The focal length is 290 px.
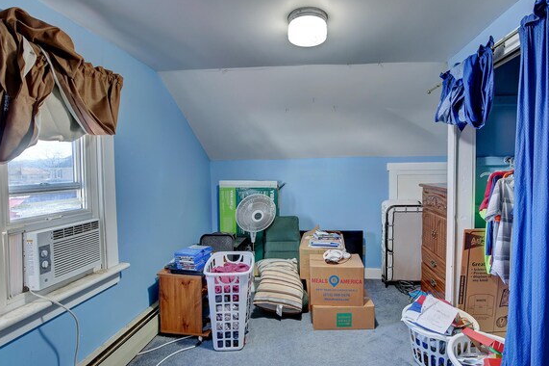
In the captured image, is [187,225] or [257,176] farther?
[257,176]

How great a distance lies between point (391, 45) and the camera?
199 cm

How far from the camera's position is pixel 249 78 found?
2.60 meters

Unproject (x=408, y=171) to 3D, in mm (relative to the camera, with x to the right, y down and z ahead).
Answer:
(1576, -130, 3365)

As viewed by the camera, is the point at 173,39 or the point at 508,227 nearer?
the point at 508,227

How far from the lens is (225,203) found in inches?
141

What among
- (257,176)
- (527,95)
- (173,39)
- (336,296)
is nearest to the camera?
(527,95)

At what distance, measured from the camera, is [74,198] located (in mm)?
1784

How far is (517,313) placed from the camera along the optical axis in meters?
1.20

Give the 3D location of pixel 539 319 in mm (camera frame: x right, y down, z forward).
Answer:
(1036, 531, 1091)

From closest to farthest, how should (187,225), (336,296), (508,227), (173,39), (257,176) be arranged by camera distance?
(508,227)
(173,39)
(336,296)
(187,225)
(257,176)

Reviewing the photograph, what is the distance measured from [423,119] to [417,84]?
52cm

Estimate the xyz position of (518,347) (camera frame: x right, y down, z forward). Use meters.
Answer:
(1.02, 0.69, 1.17)

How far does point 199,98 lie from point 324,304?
2.21m

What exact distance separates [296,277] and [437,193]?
57.8 inches

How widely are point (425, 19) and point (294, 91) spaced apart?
1.27 m

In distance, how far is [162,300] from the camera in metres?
2.30

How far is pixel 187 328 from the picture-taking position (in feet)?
7.42

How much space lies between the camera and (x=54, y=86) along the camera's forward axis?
1448 mm

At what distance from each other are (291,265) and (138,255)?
4.69ft

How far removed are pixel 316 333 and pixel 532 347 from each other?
149cm

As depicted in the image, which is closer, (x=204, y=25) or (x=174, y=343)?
(x=204, y=25)

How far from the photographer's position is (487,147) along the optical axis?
2.09m
